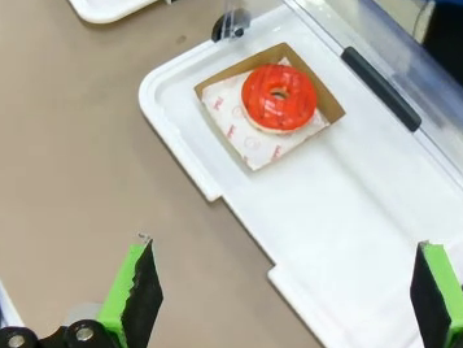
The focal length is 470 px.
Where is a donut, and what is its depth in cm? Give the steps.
Position in the image: (279, 98)
Opposite edges: (241, 99), (317, 99)
Size in the image = 317 - 241 = 76 px
True size ≈ 9.1 cm
Distance = focal length * true size / size in the image = 470 * 9.1 / 76 = 56.3 cm
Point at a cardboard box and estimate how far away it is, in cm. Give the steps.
Position in the image: (279, 52)
Opposite edges: (218, 133), (315, 75)
Size in the image = sqrt((315 - 218)^2 + (133 - 75)^2) = 113 px
True size ≈ 14.3 cm
Distance = focal length * true size / size in the image = 470 * 14.3 / 113 = 59.5 cm
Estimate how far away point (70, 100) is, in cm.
56.1
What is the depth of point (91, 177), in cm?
52.0
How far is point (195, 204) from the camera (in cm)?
52.4
